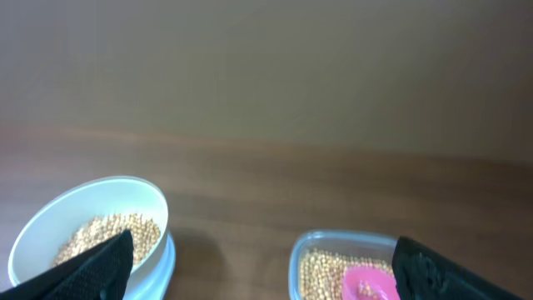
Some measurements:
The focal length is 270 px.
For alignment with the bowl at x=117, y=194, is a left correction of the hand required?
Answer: yes
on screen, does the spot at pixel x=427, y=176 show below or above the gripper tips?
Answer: In the 2D image, the spot at pixel x=427, y=176 is above the gripper tips.
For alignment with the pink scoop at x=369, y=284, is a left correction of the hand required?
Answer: no
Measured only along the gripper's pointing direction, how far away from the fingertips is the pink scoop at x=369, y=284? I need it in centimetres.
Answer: 16 centimetres.
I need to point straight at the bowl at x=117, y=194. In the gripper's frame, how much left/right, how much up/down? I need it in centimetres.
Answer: Move 21 centimetres left and 15 centimetres down.
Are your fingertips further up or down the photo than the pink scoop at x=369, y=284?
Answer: In the photo, the fingertips appear further up.
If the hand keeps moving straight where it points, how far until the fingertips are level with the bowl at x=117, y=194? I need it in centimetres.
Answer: About 25 centimetres along the axis.
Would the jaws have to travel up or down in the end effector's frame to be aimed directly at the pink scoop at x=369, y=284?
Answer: Go down.
